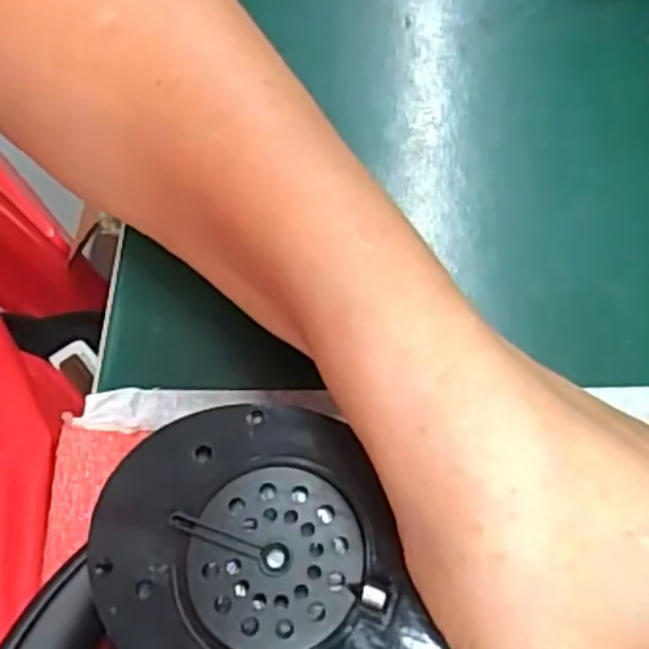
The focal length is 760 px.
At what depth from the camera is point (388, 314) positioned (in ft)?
0.518

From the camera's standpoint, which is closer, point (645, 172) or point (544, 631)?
point (544, 631)

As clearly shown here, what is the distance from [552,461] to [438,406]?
0.078 feet

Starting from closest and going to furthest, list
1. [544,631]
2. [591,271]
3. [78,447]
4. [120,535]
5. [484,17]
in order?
[544,631] < [120,535] < [78,447] < [591,271] < [484,17]

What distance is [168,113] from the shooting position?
0.190 metres

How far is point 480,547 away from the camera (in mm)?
145

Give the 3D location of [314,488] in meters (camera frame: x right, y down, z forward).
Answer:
(-0.002, 0.039, 0.193)

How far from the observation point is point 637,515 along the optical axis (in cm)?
14.4

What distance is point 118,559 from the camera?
0.190 meters

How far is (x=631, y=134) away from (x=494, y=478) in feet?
0.563

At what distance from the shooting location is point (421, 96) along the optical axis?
26.8 centimetres

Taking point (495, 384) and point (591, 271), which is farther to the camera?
point (591, 271)

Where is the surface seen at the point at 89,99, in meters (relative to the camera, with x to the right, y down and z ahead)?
(-0.062, -0.060, 0.203)

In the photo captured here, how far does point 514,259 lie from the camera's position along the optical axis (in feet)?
0.829

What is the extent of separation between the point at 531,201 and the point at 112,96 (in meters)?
0.141

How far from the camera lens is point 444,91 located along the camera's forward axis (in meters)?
0.269

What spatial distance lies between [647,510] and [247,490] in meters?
0.093

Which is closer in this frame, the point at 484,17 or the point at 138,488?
the point at 138,488

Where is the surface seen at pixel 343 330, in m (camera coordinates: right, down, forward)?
(0.004, 0.001, 0.160)

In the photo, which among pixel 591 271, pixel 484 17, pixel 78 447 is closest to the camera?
pixel 78 447

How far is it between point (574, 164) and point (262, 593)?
0.174m

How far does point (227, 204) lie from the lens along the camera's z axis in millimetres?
180

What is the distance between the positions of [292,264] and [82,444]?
9.6 centimetres
